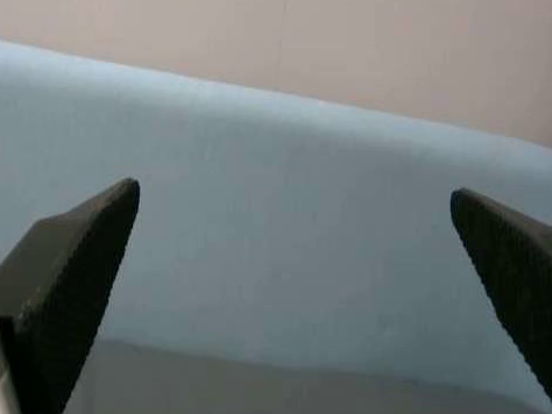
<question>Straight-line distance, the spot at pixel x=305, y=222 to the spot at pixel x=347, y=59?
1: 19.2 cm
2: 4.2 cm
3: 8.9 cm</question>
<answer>1</answer>
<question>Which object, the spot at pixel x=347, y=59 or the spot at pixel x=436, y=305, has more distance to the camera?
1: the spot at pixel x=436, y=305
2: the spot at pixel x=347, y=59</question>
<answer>2</answer>
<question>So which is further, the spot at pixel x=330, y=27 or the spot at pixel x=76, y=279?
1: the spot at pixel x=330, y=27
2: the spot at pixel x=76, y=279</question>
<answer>1</answer>
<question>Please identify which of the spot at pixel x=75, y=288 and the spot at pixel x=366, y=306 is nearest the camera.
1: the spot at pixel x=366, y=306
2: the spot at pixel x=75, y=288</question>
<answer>2</answer>
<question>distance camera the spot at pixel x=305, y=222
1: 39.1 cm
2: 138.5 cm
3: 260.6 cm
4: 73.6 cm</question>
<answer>1</answer>
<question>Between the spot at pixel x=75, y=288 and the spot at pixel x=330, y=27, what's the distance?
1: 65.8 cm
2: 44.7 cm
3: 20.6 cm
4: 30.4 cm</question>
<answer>2</answer>
